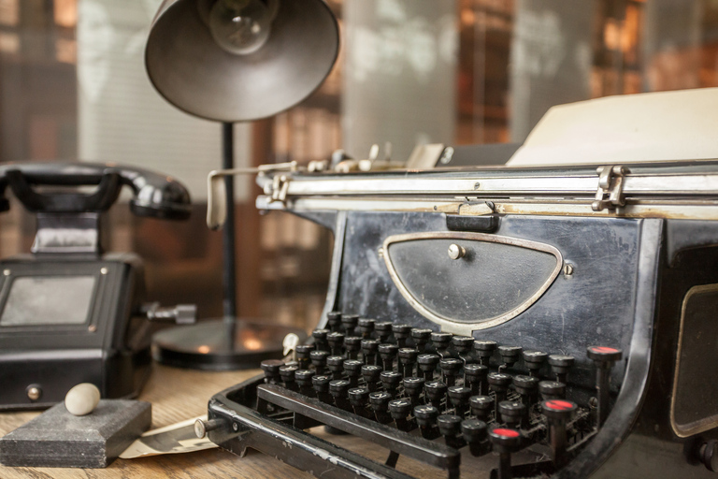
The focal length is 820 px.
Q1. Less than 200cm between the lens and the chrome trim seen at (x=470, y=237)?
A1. Yes.

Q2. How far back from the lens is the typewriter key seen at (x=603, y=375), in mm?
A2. Roughly 643mm.

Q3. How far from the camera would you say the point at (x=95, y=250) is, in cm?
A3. Roughly 100.4cm.

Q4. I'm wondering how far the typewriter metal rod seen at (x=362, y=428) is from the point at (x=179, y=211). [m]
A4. Roughly 0.490m.

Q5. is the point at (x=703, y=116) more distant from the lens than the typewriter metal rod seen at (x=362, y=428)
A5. Yes.

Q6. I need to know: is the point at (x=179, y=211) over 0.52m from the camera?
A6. Yes.

